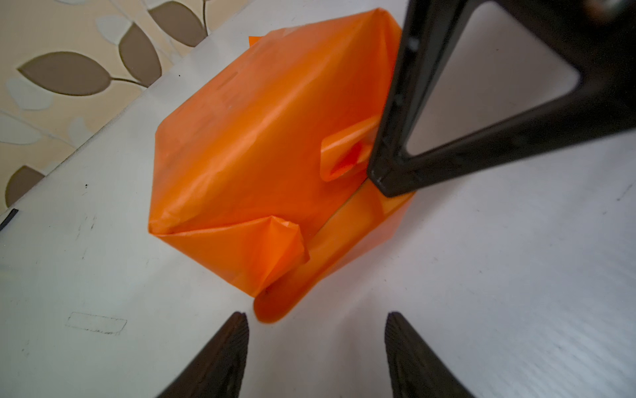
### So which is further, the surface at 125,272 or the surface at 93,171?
surface at 93,171

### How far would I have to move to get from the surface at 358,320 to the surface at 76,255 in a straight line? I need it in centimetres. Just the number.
35.2

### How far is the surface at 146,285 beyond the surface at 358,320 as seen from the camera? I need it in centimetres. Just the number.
7.3

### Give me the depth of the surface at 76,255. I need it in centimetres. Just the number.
27.4

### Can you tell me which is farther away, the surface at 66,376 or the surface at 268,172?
surface at 66,376

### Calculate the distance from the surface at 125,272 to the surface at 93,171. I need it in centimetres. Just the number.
25.4

